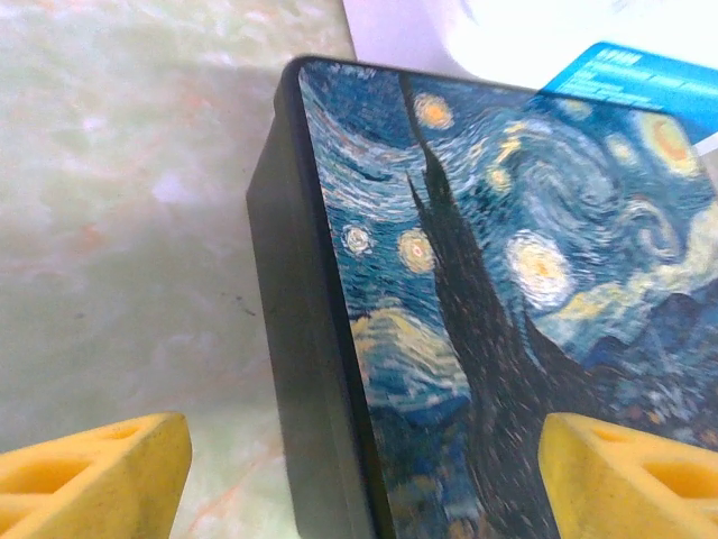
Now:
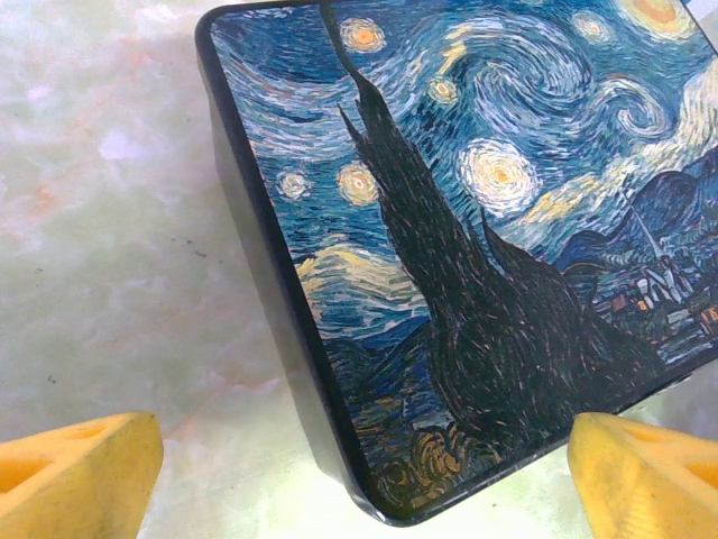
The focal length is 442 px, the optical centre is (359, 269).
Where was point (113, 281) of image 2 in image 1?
[159, 334]
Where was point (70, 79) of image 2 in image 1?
[127, 113]
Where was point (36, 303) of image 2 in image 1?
[73, 353]
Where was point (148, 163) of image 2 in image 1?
[202, 210]
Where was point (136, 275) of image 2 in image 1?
[183, 330]
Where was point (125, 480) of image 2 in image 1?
on the gripper
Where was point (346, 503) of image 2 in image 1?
out of view
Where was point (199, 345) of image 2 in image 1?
[243, 410]
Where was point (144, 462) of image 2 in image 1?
on the gripper
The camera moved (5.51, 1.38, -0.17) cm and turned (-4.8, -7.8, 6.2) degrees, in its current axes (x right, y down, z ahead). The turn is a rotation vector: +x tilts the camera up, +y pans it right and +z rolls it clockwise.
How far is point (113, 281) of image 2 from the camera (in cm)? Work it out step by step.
In image 1: (159, 334)
Lens distortion: small
With the camera's turn undone = (159, 334) rotated by (4.8, 7.8, -6.2) degrees = (235, 311)
Shift in x = 235 − 113 = 122 px
Pixels from centre = 235 − 359 = -124 px
Depth = (focal length × move right − pixels from centre × move ahead) ÷ shift = (442 × 5.51 − (-124) × (-0.17)) ÷ 122 = (2435.42 − 21.08) ÷ 122 = 2414.34 ÷ 122 = 19.8 cm
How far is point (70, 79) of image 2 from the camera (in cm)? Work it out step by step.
In image 1: (127, 113)
Lens distortion: small
With the camera's turn undone = (127, 113) rotated by (4.8, 7.8, -6.2) degrees = (177, 104)
Shift in x = 177 − 70 = 107 px
Pixels from centre = 177 − 359 = -182 px
Depth = (focal length × move right − pixels from centre × move ahead) ÷ shift = (442 × 5.51 − (-182) × (-0.17)) ÷ 107 = (2435.42 − 30.94) ÷ 107 = 2404.48 ÷ 107 = 22.5 cm
